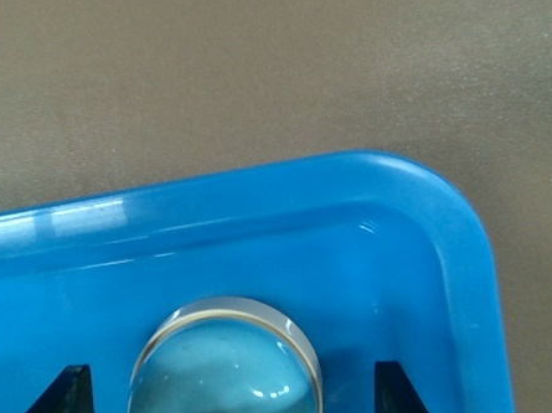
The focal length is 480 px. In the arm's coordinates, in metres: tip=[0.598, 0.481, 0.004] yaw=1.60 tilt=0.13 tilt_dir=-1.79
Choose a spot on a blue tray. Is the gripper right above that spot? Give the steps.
Blue tray: pixel (359, 243)
Going straight down, the gripper lands at: (233, 371)
Gap right in the picture: about 0.042 m
Gap up in the picture: about 0.045 m
Picture right, in the arm's axes = (cos(yaw), sin(yaw)) = (cos(1.60), sin(1.60)) = (-0.029, 1.000)
Picture up, in the arm's axes = (-sin(yaw), cos(yaw)) = (-1.000, -0.029)
Move = gap right * picture right + gap up * picture up = 0.042 * (-0.029, 1.000) + 0.045 * (-1.000, -0.029) = (-0.046, 0.041) m
Target = tip + move = (0.598, 0.481) + (-0.046, 0.041) = (0.552, 0.522) m
Distance to move = sqrt((-0.046)^2 + 0.041^2) = 0.062 m
Lined up (within 0.02 m)? 0.062 >= 0.02, so no
